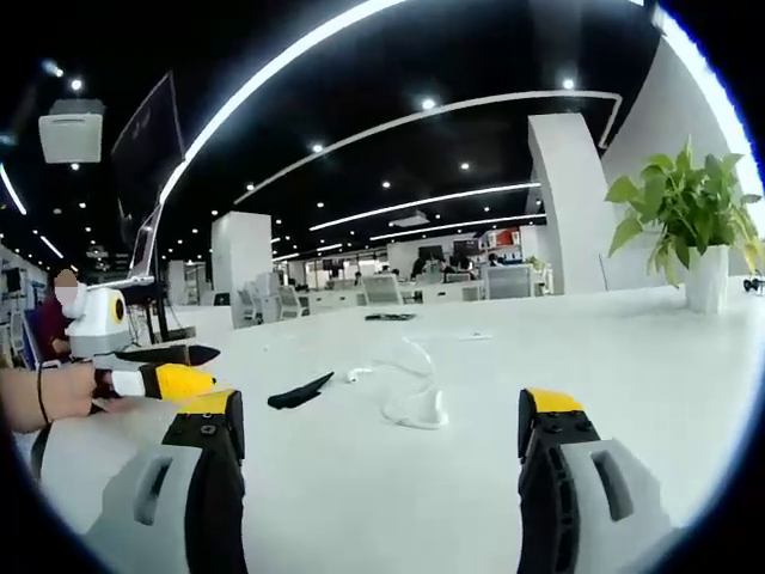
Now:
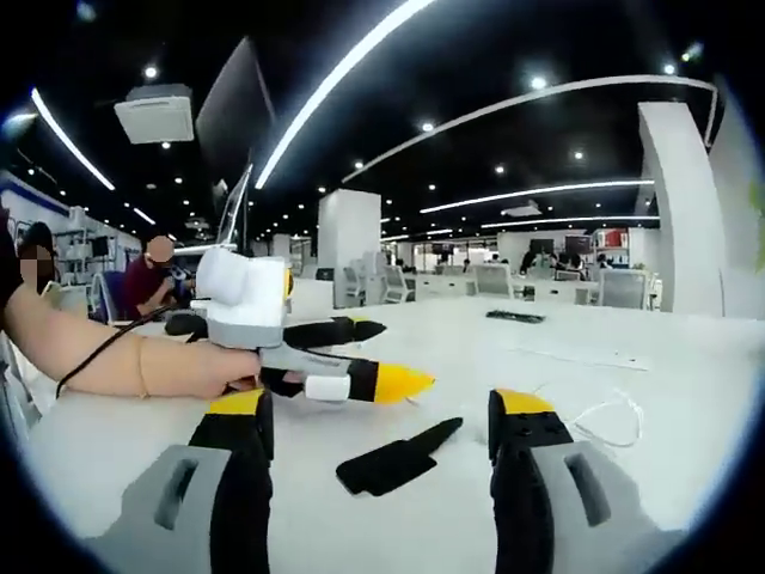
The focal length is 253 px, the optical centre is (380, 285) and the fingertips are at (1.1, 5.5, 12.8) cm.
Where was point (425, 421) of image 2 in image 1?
[313, 378]
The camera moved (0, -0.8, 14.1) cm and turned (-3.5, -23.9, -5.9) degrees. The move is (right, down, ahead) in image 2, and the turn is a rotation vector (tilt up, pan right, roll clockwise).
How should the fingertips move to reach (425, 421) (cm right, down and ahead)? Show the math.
In image 1: (313, 378)
Lens distortion: too large to triangulate
Depth by eye: about 17.4 cm
Right of the camera: about 3.5 cm
Down from the camera: about 10.5 cm
From the fingertips = (right, down, depth) - fingertips = (3.5, 10.5, 17.4) - (1.1, 5.5, 12.8) = (2.4, 5.0, 4.6) cm
Would the fingertips close on that exact spot? no
